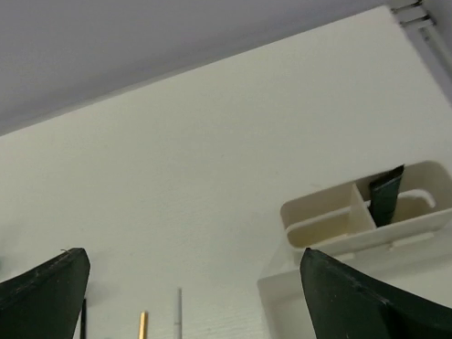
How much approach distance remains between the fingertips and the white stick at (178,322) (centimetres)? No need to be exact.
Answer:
8cm
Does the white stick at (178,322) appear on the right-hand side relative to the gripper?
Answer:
no
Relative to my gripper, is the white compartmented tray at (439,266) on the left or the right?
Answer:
right
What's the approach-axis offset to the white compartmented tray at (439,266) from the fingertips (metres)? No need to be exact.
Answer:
0.10m
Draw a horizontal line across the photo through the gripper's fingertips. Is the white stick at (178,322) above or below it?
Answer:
below
